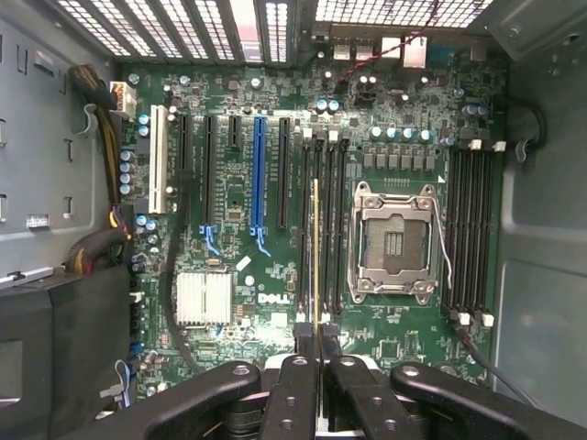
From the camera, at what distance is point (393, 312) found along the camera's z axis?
1.018 ft

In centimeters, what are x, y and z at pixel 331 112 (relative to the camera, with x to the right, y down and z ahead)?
(3.2, -9.3, 29.8)

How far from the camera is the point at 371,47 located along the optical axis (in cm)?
28.4

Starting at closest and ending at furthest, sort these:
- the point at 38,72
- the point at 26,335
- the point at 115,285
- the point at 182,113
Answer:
the point at 26,335 < the point at 38,72 < the point at 115,285 < the point at 182,113

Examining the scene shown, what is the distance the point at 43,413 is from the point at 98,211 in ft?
0.478

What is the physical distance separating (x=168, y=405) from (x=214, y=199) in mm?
231

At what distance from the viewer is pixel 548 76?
25.7 cm

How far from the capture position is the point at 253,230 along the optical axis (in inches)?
11.56

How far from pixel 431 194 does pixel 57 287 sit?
0.903ft

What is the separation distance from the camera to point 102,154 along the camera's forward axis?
28.3 cm

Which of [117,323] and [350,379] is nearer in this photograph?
[350,379]

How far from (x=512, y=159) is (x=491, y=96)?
5.6cm

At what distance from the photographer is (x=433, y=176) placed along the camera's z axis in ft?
1.000

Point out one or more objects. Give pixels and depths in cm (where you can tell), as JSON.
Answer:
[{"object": "open processor socket", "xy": [394, 242], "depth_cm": 30.4}, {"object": "ram", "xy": [316, 248]}]

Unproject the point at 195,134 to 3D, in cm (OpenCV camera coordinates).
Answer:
(-8.0, -7.5, 29.9)

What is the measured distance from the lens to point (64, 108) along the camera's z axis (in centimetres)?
23.4

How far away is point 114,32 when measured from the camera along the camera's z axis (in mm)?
244

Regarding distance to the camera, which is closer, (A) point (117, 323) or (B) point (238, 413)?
(B) point (238, 413)
